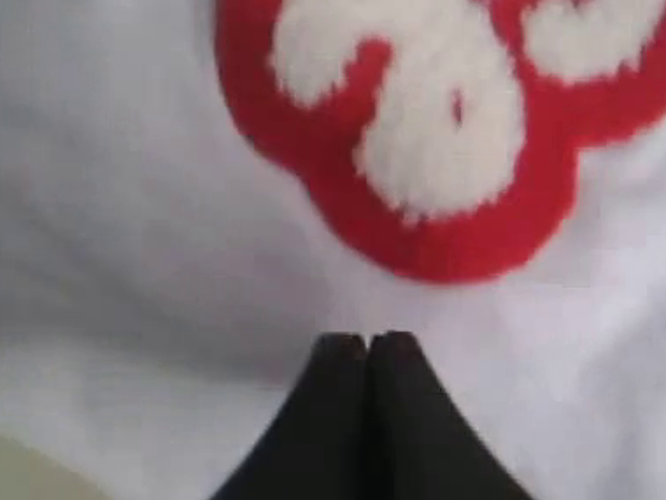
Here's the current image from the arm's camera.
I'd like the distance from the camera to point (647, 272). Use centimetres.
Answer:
Somewhere near 16.2 centimetres.
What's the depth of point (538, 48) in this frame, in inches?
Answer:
Roughly 6.1 inches from the viewpoint.
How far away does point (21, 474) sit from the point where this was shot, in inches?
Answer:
Approximately 7.1 inches.
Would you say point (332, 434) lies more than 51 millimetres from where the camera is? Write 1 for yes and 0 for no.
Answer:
1
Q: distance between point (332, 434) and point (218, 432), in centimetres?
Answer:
It comes to 8.2 centimetres.
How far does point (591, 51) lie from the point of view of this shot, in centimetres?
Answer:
Roughly 15.4 centimetres.
